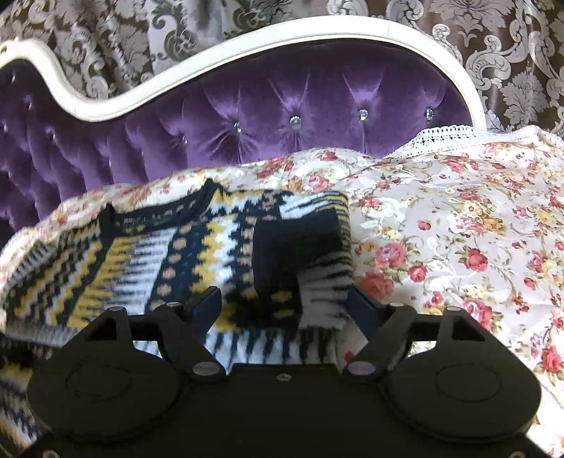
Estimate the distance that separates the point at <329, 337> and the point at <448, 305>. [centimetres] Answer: Roughly 8.0 centimeters
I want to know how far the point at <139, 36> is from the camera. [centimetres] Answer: Roughly 29.9 centimeters
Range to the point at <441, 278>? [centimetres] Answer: Roughly 15.5 centimeters
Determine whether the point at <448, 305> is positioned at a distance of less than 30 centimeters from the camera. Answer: Yes
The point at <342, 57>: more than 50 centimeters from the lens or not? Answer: No
